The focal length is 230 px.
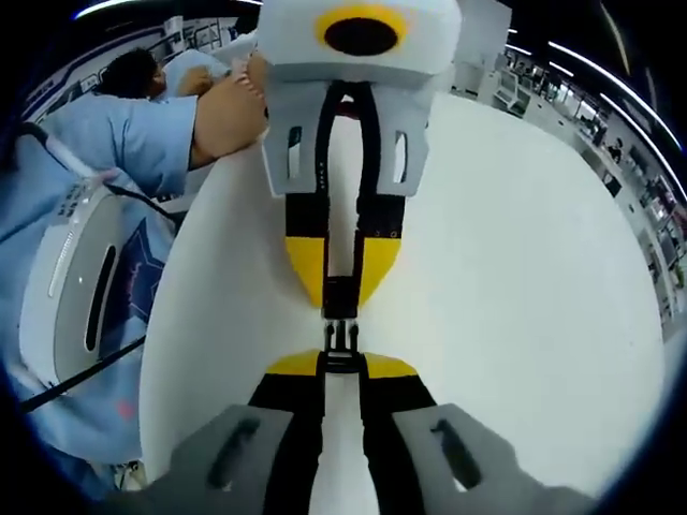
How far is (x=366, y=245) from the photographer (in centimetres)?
11.8

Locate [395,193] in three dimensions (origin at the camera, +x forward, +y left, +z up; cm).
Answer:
(11.0, -2.7, 3.1)

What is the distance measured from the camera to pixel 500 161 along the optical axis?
26.6 cm

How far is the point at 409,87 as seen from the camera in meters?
0.084

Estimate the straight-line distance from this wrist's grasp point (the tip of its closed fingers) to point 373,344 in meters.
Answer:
0.008

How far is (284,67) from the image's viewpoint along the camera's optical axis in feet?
0.230

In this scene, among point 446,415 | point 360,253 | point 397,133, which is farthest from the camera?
point 360,253

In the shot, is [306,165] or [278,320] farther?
[278,320]

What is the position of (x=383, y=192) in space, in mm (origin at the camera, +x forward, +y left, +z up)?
(110, -20, 31)

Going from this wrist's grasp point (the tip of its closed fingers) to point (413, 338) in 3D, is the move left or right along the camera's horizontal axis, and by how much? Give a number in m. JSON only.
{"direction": "right", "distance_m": 0.034}

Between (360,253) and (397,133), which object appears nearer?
(397,133)

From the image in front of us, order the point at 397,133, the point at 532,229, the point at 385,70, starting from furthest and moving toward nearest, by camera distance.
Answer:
the point at 532,229 > the point at 397,133 > the point at 385,70

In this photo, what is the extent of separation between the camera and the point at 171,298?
0.140 metres

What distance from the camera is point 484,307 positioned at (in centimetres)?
14.4

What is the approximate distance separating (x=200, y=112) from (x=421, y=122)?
0.791 feet

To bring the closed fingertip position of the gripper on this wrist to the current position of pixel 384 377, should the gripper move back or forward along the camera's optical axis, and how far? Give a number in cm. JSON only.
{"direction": "back", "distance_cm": 4.8}

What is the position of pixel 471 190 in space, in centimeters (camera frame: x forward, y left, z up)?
(21.7, -14.4, 7.2)

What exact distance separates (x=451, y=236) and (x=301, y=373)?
0.526 feet

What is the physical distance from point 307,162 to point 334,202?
3.70 inches

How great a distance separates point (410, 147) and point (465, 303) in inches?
4.50

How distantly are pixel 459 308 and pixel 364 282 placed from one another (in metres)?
0.077

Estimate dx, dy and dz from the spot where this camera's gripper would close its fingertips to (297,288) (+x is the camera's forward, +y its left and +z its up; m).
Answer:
(0.023, 0.042, 0.033)

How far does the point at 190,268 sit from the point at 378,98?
0.180m

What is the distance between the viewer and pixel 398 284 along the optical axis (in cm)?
15.4

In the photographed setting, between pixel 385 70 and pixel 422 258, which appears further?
pixel 422 258

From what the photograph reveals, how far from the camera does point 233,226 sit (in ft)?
0.588

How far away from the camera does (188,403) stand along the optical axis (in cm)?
9.9
